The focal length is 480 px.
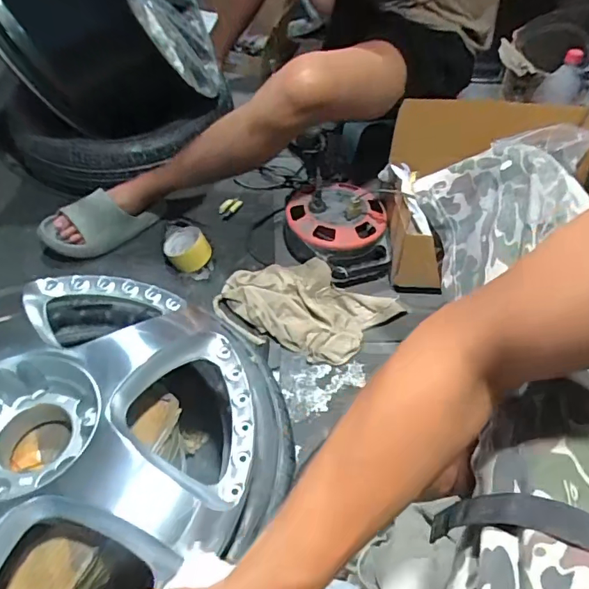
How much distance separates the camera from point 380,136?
41.88 inches

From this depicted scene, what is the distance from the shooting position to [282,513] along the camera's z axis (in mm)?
315

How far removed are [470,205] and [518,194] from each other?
59mm

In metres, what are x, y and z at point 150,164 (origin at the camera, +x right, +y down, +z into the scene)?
(-0.322, -0.289, 1.086)

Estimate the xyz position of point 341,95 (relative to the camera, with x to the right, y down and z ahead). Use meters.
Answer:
(0.081, -0.338, 0.830)

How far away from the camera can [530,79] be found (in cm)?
117.5

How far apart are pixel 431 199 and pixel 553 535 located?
0.401m

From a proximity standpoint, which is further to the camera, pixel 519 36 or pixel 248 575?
pixel 519 36

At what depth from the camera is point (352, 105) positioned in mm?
870

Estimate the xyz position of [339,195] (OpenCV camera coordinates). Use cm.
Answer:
(9.5, -20.6, 101.0)

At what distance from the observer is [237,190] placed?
3.855ft

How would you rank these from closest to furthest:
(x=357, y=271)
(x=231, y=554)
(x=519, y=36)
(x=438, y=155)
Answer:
(x=231, y=554) < (x=357, y=271) < (x=438, y=155) < (x=519, y=36)

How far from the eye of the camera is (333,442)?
1.045ft

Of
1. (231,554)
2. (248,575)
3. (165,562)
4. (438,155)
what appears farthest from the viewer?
(438,155)

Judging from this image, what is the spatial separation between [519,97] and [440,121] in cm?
32.3

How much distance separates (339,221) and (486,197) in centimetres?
47.7

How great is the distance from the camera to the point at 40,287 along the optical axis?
0.613 meters

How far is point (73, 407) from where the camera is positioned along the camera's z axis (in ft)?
1.650

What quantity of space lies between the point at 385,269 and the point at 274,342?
27.3 cm

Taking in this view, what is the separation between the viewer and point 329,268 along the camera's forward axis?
921mm

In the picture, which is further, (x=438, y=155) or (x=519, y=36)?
(x=519, y=36)

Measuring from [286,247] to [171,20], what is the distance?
612 mm
